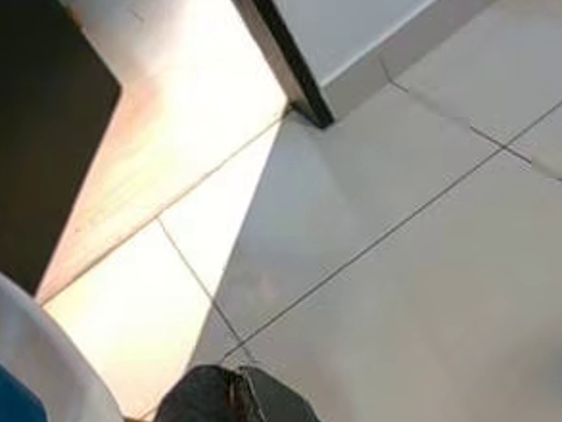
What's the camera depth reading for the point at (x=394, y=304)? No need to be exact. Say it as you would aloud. one thousand one hundred thirty-three millimetres
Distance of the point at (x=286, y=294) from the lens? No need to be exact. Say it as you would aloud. one thousand two hundred thirty-two millimetres
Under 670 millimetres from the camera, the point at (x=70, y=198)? no
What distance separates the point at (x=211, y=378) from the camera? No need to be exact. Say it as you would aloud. one hundred two millimetres
